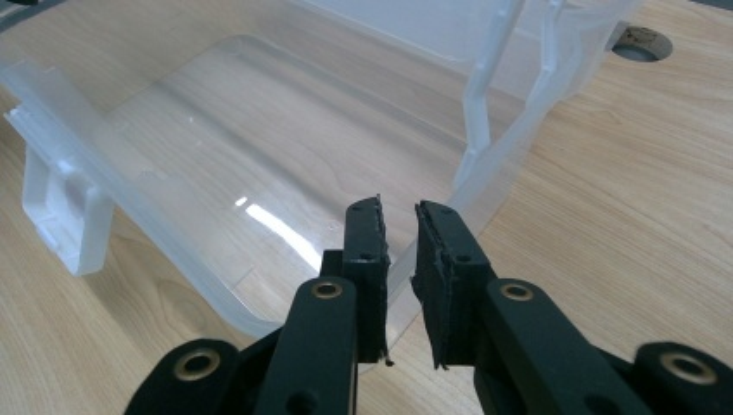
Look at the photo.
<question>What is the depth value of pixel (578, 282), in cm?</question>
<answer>About 20.5 centimetres.</answer>
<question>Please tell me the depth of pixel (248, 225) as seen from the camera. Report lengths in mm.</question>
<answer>About 243 millimetres.</answer>
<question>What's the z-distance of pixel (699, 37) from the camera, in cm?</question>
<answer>About 31.2 centimetres.</answer>
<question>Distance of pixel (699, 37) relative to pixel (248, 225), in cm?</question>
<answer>About 39.2 centimetres.</answer>
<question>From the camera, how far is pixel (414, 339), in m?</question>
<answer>About 0.195 metres.</answer>
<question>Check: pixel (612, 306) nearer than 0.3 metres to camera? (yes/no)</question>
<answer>Yes.</answer>
